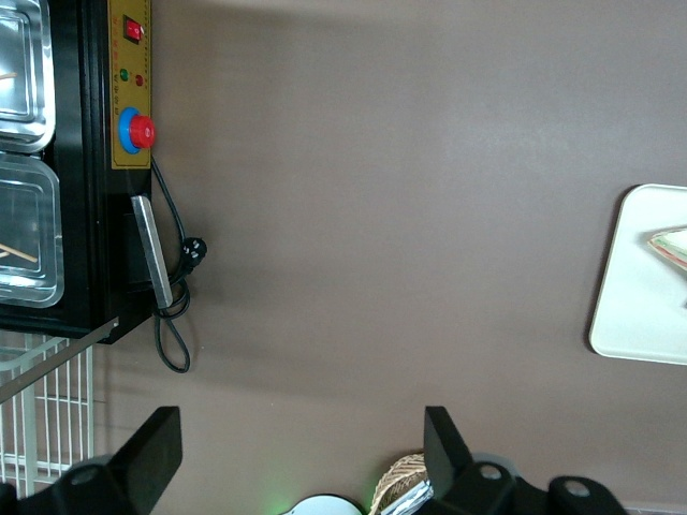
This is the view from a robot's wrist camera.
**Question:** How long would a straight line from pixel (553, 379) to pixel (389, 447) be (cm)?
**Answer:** Around 27 centimeters.

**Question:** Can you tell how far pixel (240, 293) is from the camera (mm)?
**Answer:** Roughly 620 millimeters from the viewpoint.

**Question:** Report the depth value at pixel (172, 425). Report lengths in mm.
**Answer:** 129 millimeters.

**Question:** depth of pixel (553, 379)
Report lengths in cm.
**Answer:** The camera is 62 centimeters from pixel (553, 379).

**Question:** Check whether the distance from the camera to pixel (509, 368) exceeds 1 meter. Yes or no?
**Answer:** no

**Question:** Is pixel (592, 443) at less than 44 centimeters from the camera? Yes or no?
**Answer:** no

